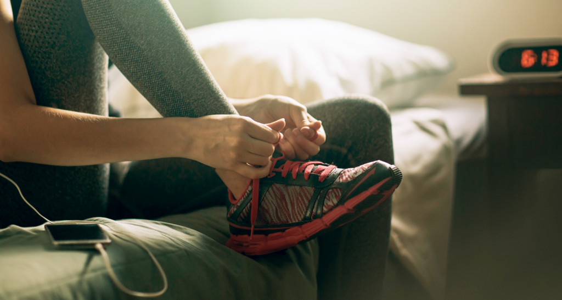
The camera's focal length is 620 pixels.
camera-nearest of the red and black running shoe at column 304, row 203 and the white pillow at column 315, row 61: the red and black running shoe
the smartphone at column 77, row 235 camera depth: 78.1 centimeters
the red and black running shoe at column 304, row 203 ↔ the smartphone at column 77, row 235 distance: 32.8 centimeters
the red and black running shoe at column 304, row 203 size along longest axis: 26.7 centimeters
